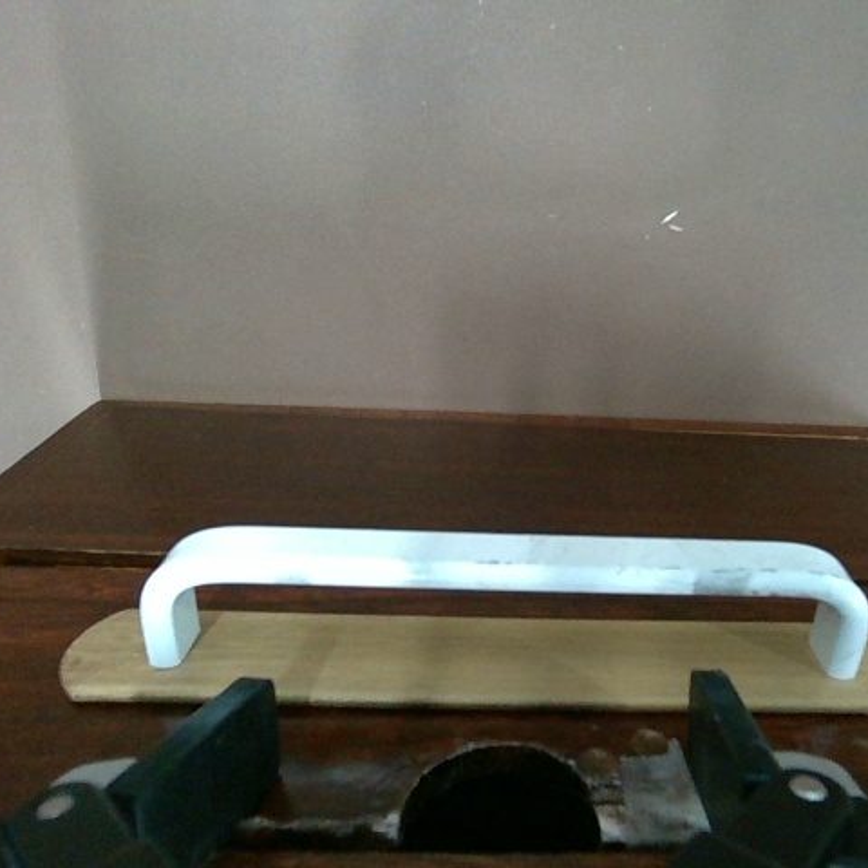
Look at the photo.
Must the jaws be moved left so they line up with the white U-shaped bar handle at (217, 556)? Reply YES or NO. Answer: YES
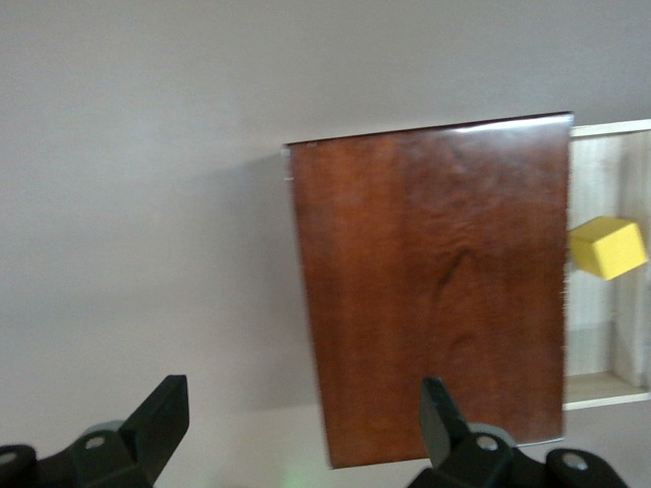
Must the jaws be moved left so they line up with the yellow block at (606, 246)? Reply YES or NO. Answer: NO
